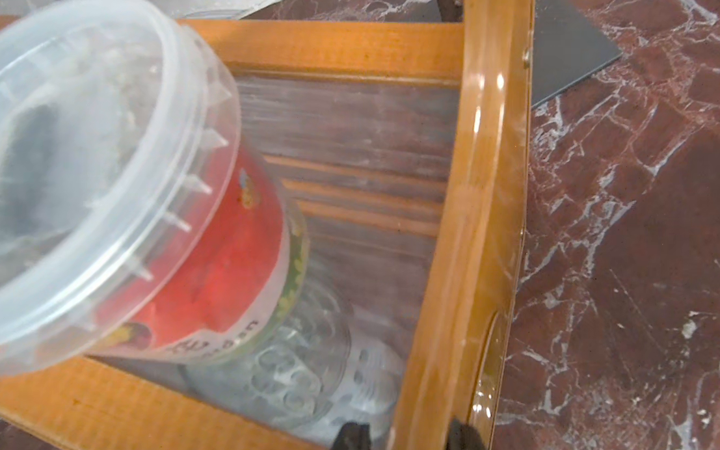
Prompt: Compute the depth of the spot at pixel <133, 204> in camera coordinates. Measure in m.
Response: About 0.076 m.

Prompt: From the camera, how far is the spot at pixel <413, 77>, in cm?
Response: It's about 14.7 cm away.

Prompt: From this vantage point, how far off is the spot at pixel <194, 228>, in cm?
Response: Roughly 8.3 cm from the viewpoint.

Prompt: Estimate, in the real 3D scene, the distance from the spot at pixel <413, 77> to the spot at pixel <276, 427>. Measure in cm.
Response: Just about 10.7 cm.

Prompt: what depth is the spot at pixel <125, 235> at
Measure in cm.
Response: Somewhere near 7.6 cm.

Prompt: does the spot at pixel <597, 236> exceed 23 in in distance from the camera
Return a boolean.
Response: False

